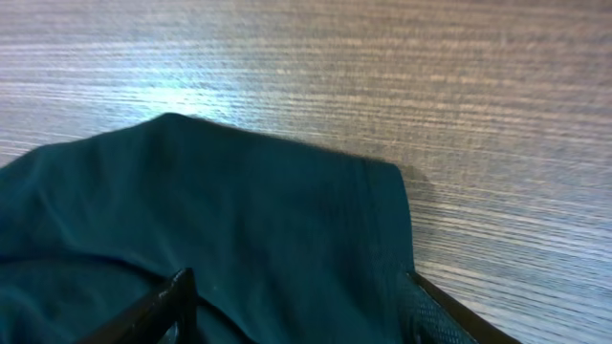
How far is the fabric located at (139, 202) from where the picture was taken? Tell me briefly.
Answer: Approximately 167 mm.
What direction, left or right, puts the gripper in line with the fabric located at (139, 202)? Tell me briefly.
Answer: From what I can see, left.
